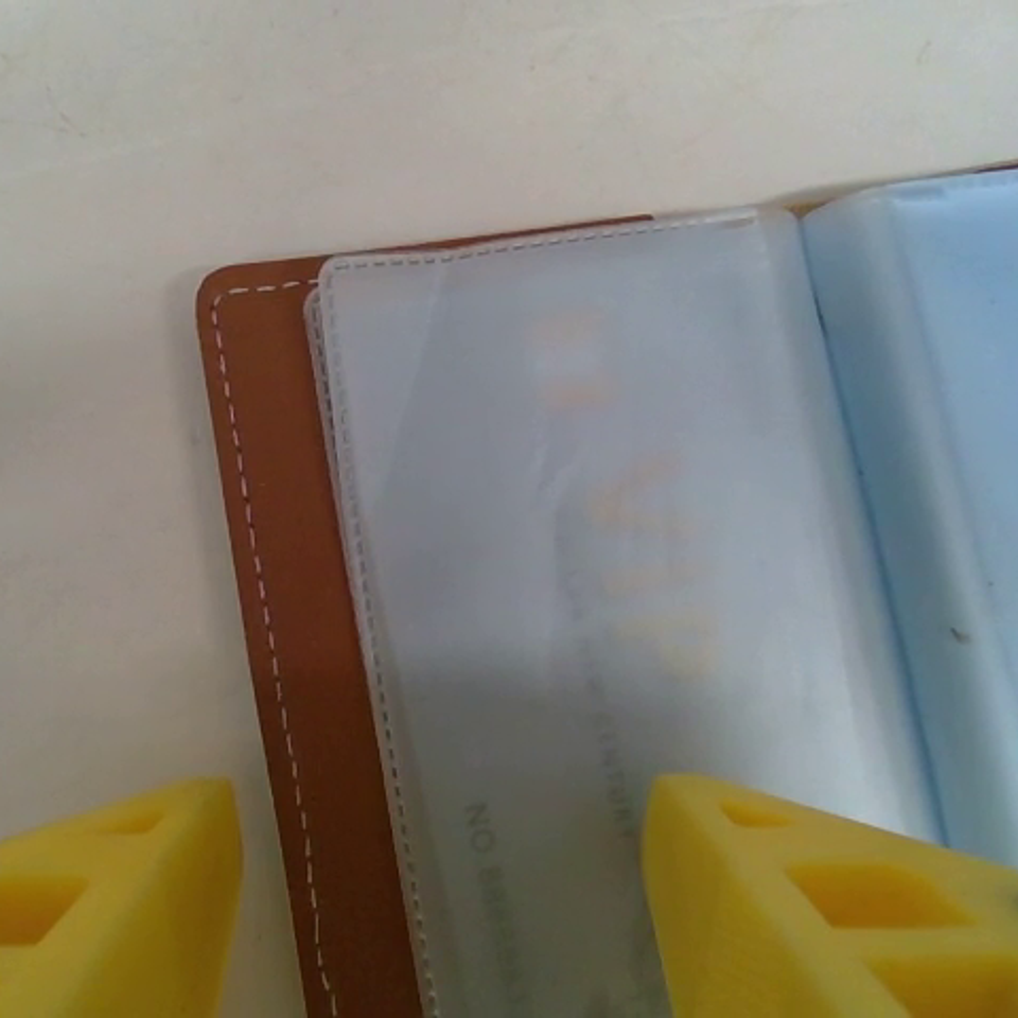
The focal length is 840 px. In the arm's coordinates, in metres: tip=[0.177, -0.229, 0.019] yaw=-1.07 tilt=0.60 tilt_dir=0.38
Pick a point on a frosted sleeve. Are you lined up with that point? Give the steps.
Frosted sleeve: at (597, 594)
Going straight down, the gripper lands at: (438, 810)
Offset right in the picture: about 0.019 m
Offset up in the picture: about 0.025 m
Picture right, in the arm's axes = (cos(yaw), sin(yaw)) = (cos(-1.07), sin(-1.07)) = (0.480, -0.877)
Picture up, in the arm's axes = (-sin(yaw), cos(yaw)) = (0.877, 0.480)
Move = offset right * picture right + offset up * picture up = 0.019 * (0.480, -0.877) + 0.025 * (0.877, 0.480) = (0.031, -0.005) m
Goal = tip + move = (0.177, -0.229) + (0.031, -0.005) = (0.208, -0.234) m
Length of the move = sqrt(0.031^2 + (-0.005)^2) = 0.031 m
Lined up (within 0.02 m)? 0.031 >= 0.02, so no
